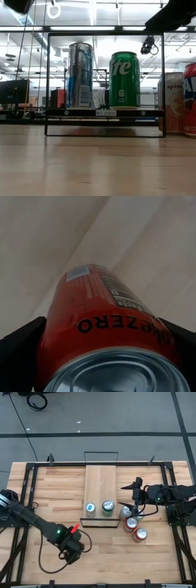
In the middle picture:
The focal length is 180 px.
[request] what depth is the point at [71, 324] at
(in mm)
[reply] The camera is 71 millimeters from the point at [71, 324].
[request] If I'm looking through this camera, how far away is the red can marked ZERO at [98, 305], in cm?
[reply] The depth is 7.8 centimeters.
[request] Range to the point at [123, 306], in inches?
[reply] Approximately 3.1 inches.
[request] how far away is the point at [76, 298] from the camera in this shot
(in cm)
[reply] Around 9.0 centimeters.
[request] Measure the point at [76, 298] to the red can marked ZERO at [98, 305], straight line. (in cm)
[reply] Straight line: 1.7 centimeters.
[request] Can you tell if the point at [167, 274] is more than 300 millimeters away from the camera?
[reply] No
